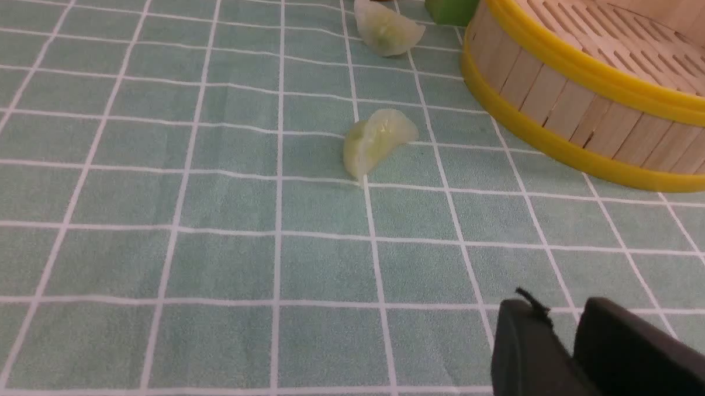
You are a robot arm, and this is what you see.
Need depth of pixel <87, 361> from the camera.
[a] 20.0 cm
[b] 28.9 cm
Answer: a
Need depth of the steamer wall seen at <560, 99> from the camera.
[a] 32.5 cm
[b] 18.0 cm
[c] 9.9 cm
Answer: a
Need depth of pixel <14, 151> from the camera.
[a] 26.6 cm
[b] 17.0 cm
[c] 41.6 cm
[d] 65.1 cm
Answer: a
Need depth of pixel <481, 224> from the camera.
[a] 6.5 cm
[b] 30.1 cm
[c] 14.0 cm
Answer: b
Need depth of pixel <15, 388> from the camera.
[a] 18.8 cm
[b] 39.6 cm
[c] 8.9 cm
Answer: a
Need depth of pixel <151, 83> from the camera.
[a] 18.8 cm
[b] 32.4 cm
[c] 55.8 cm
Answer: b
